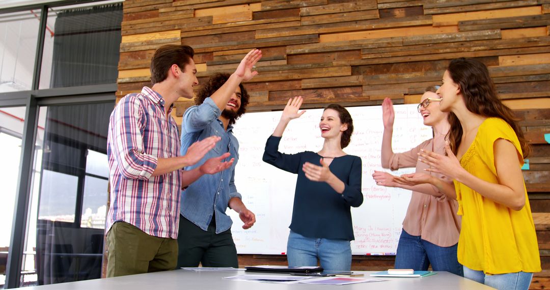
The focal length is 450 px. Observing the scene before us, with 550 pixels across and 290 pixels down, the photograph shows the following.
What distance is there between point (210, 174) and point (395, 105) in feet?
6.26

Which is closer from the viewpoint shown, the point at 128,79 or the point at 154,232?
the point at 154,232

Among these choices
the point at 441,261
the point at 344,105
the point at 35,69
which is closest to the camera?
the point at 441,261

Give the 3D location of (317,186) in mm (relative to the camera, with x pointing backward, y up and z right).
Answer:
(-2318, -215, 218)

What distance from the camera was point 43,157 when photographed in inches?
172

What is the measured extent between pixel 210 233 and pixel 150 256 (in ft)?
1.50

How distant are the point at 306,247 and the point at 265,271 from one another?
2.49ft

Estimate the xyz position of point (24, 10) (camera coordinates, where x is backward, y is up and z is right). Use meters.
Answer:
(-4.73, 1.42, -2.65)

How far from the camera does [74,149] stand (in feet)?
14.3

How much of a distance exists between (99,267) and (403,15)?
340cm

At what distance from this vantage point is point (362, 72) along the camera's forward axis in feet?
11.6

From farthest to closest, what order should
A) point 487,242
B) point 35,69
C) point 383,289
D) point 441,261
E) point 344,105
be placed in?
point 35,69, point 344,105, point 441,261, point 487,242, point 383,289

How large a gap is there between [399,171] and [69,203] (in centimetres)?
304

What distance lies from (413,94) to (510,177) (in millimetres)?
2061

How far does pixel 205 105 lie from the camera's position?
1896 millimetres

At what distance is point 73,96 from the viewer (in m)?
4.38

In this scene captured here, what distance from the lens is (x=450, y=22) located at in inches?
137

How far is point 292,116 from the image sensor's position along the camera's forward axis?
2.31m

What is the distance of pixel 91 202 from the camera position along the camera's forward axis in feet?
13.8

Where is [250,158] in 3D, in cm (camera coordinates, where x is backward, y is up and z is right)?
(-355, -11, -19)

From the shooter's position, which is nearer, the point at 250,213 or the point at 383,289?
the point at 383,289

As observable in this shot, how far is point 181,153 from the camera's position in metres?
2.19
